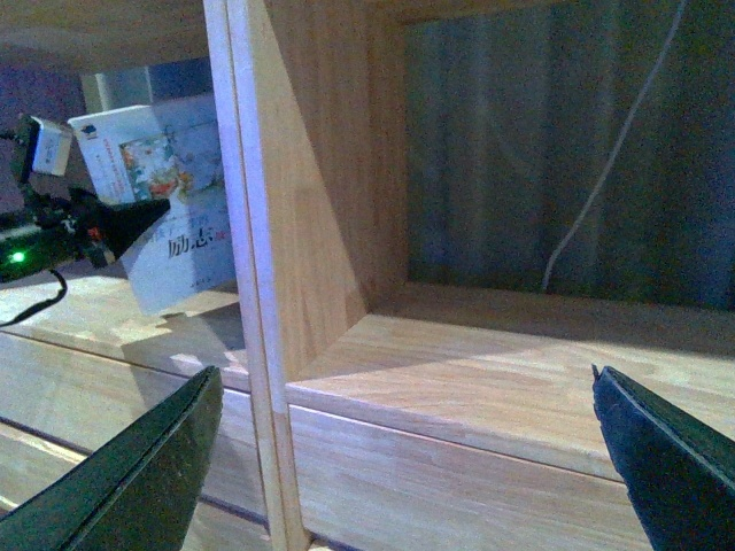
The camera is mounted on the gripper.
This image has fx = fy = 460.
- Give a pixel on a paperback, and its distance along the optical axis in centimetres.
= (172, 231), 47.9 cm
